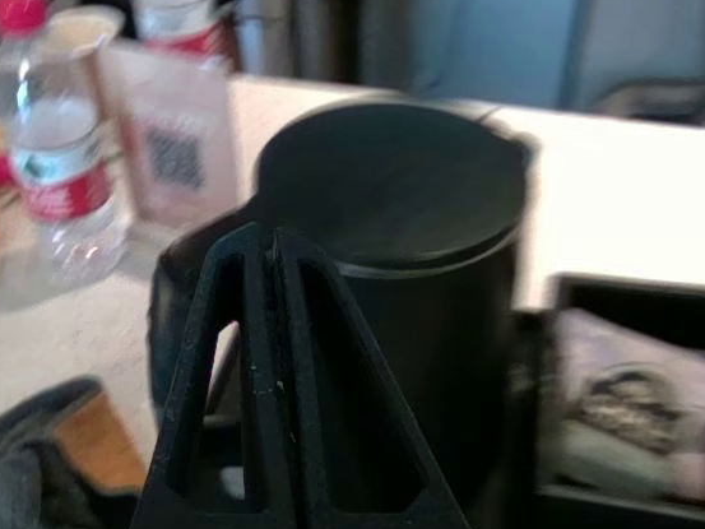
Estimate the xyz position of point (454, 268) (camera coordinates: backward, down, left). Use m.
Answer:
(-0.332, 0.002, -0.037)

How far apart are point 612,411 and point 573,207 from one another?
23.7 centimetres

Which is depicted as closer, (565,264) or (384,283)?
(384,283)

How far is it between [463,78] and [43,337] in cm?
158.3

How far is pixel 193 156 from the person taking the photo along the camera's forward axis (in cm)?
54.7

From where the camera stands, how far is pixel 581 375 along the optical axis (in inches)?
16.40

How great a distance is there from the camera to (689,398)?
1.334 ft

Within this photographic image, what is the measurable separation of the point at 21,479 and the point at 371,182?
223 mm

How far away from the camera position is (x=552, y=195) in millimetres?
634

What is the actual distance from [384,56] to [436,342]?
1744 mm

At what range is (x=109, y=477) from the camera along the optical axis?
0.428 meters

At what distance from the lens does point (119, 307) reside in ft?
1.840

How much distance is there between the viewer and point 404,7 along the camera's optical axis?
6.325 feet

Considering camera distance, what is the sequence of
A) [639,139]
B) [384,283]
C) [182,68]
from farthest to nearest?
[639,139] → [182,68] → [384,283]

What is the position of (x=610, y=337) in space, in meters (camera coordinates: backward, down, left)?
(-0.416, 0.035, -0.118)

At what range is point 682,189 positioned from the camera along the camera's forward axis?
62.9 cm

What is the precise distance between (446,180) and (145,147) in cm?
27.7

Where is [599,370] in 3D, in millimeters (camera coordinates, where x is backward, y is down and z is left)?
(-414, 50, -113)

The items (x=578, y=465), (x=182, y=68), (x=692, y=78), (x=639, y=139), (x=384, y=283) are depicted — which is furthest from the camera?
(x=692, y=78)

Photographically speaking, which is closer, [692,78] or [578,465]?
[578,465]

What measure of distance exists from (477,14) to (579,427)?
5.235ft

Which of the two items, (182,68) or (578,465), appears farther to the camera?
(182,68)

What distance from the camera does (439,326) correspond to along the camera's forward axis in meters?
0.349
